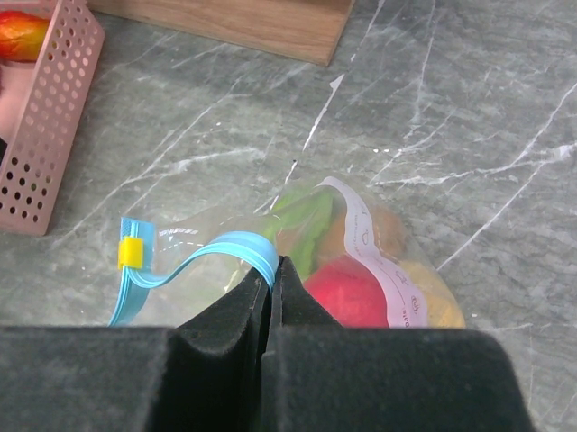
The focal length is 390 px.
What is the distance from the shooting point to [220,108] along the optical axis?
438 millimetres

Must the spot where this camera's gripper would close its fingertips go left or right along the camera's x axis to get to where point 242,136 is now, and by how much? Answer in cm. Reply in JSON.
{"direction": "left", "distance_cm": 4.4}

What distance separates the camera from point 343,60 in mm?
433

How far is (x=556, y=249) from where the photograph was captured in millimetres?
346

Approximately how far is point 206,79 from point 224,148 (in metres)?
0.093

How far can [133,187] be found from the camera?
42.5 centimetres

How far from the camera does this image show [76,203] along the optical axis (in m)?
0.430

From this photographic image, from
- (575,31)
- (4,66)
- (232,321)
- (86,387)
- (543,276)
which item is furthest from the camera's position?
(4,66)

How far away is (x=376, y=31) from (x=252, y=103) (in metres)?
0.162

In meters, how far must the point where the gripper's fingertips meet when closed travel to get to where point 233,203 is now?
0.260

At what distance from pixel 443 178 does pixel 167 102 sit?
0.314 metres

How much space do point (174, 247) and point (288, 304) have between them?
0.324 m

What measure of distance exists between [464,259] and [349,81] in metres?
0.220

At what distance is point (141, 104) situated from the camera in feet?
1.494

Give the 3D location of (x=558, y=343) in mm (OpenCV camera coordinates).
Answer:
(227, 107, 324)

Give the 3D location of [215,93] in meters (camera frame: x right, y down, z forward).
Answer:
(-0.083, -0.140, 0.445)

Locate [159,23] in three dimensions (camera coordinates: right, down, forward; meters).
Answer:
(-0.161, -0.239, 0.483)

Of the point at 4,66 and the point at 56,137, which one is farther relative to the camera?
the point at 4,66

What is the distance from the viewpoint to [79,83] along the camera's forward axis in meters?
0.446

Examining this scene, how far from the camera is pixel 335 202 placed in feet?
1.240

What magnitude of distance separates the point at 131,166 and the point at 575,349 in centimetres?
45.9

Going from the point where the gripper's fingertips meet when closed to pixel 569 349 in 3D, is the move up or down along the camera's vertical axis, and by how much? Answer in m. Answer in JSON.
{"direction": "down", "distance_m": 0.094}

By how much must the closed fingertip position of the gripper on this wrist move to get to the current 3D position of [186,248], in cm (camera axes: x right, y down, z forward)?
(-9.8, 1.5, 24.4)

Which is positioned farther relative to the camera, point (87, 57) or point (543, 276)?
point (87, 57)

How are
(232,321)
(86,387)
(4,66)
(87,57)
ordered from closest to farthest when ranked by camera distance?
(86,387) < (232,321) < (87,57) < (4,66)

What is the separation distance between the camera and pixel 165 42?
477mm

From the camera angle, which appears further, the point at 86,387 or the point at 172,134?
the point at 172,134
